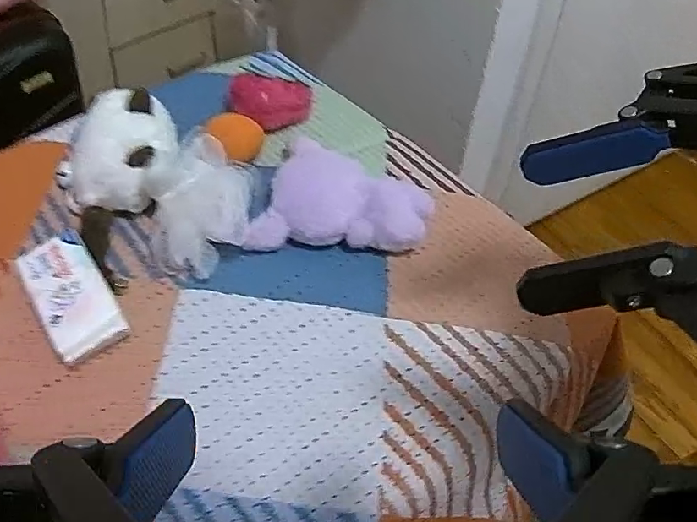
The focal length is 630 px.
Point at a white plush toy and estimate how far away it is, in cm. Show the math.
Position in the image: (123, 147)
Endpoints: (96, 205), (151, 95)
Apparent size = sqrt((151 - 96)**2 + (205 - 95)**2) = 123 px
Physical size ~ 7.7 cm
Distance = focal length * physical size / apparent size = 630 * 7.7 / 123 = 39.4 cm
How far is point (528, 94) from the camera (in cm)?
101.1
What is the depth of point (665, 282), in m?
0.16
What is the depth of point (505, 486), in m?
0.30
